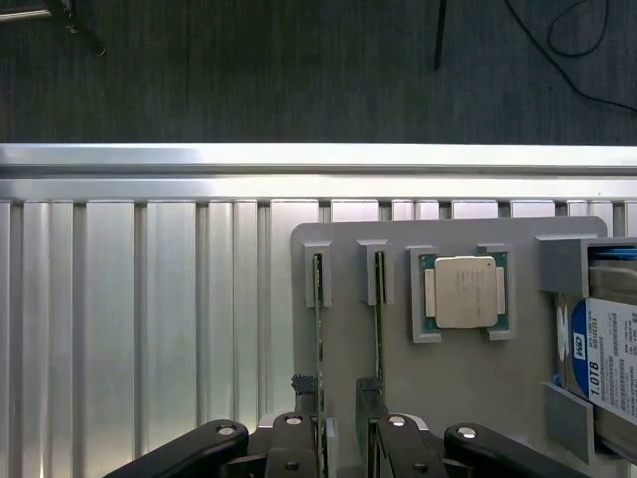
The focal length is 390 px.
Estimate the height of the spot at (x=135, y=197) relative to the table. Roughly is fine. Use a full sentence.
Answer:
Measured up from the table, the spot at (x=135, y=197) is at 0 millimetres.
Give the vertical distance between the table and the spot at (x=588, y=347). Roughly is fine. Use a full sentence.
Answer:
The spot at (x=588, y=347) is 41 millimetres above the table.
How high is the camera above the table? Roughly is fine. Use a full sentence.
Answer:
The lens's height over the table is 256 millimetres.
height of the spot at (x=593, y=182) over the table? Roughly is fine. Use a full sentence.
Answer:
Relative to the table, the height of the spot at (x=593, y=182) is 0 millimetres.
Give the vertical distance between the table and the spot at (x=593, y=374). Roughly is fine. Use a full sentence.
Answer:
Relative to the table, the height of the spot at (x=593, y=374) is 44 millimetres.
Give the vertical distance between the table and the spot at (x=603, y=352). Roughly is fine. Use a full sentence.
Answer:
Measured up from the table, the spot at (x=603, y=352) is at 52 millimetres.
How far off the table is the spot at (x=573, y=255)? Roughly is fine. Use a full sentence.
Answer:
Measured up from the table, the spot at (x=573, y=255) is at 40 millimetres.
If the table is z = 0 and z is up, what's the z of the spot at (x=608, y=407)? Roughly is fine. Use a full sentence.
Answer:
Measured up from the table, the spot at (x=608, y=407) is at 54 millimetres.
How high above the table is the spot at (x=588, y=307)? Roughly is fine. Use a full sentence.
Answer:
Measured up from the table, the spot at (x=588, y=307) is at 42 millimetres.
